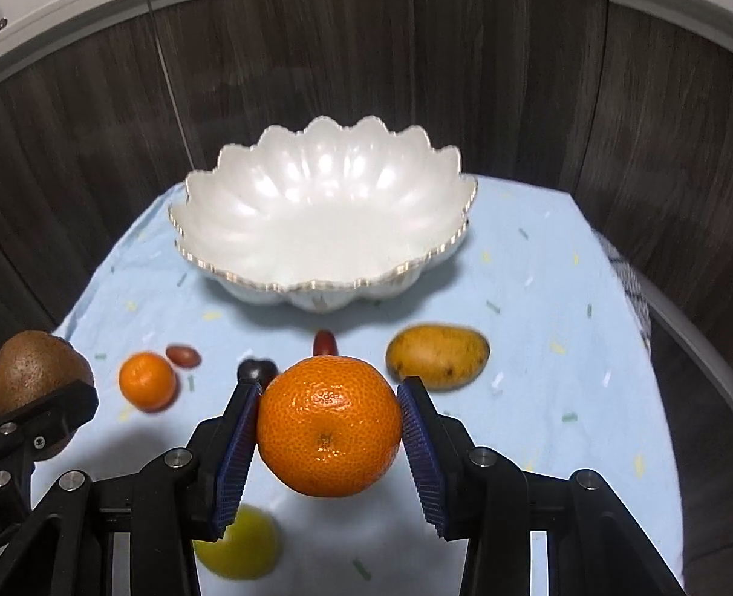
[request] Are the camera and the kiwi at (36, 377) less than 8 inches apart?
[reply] Yes.
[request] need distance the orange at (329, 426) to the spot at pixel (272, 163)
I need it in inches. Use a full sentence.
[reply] The vector from the orange at (329, 426) to the spot at pixel (272, 163) has a length of 15.2 inches.
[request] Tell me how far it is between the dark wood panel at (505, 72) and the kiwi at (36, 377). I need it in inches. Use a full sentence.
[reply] distance from the dark wood panel at (505, 72) to the kiwi at (36, 377) is roughly 23.8 inches
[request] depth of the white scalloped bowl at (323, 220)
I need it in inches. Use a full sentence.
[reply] The distance from the camera to the white scalloped bowl at (323, 220) is 15.2 inches.
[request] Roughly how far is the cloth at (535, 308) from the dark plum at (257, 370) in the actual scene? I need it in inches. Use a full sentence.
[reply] The segment joining the cloth at (535, 308) and the dark plum at (257, 370) has a length of 9.2 inches.
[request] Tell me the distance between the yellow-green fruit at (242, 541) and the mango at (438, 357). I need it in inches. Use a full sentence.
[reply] Taking depth into account, the yellow-green fruit at (242, 541) and the mango at (438, 357) are 6.4 inches apart.
